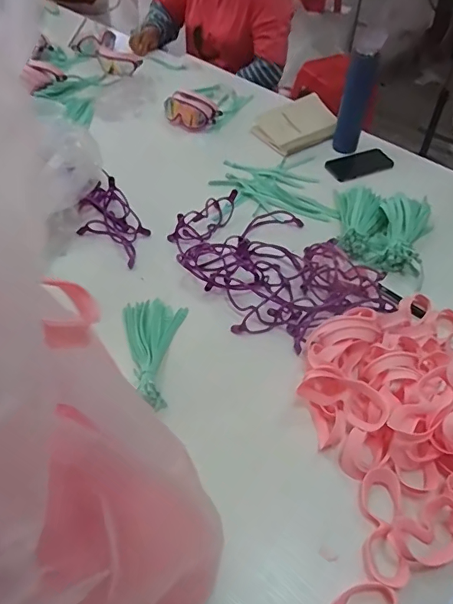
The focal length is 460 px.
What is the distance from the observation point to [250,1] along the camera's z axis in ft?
5.084

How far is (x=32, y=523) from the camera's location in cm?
26.0

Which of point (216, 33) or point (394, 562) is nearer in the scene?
point (394, 562)

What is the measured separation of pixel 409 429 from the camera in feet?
2.180

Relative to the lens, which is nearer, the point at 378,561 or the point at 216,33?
the point at 378,561

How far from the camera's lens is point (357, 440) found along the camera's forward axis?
0.670m

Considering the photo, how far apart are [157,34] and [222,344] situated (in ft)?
3.962

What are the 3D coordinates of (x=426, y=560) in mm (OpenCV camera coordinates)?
(266, 344, 580)

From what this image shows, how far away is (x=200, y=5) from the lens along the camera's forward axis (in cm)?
165.3

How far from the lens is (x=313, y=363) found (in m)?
0.734

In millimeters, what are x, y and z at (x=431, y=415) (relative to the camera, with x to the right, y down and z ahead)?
(303, 169, 669)

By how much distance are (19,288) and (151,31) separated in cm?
148.0

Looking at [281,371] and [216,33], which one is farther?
[216,33]

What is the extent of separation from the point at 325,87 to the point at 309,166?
106.2cm

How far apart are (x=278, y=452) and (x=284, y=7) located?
1381mm

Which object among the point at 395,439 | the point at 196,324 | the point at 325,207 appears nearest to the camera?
the point at 395,439

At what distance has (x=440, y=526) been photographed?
612 millimetres

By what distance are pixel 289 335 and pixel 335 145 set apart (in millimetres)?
625

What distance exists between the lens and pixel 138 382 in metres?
0.754

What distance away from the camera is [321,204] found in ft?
3.624

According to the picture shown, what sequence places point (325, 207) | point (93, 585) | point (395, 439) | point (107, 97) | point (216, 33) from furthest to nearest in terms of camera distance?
point (216, 33) → point (107, 97) → point (325, 207) → point (395, 439) → point (93, 585)

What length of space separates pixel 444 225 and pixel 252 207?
428mm

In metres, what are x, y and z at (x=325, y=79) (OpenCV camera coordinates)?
(0.419, -0.929, 2.086)
